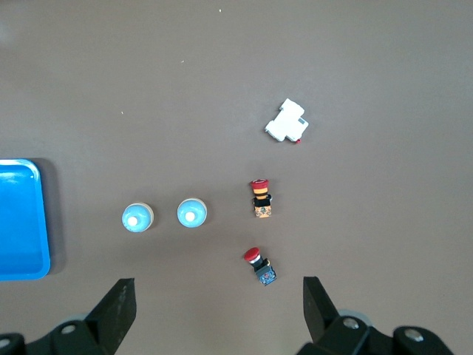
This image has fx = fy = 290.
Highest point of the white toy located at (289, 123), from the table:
3 centimetres.
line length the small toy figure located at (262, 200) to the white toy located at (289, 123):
17 centimetres.
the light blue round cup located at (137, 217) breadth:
6 centimetres.
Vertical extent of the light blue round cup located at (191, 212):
4 centimetres.
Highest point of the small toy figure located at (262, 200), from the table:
3 centimetres.
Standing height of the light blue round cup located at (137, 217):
5 centimetres.
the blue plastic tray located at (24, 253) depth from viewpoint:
64 centimetres.
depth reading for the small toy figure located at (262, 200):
60 centimetres.
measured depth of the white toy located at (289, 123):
57 centimetres.
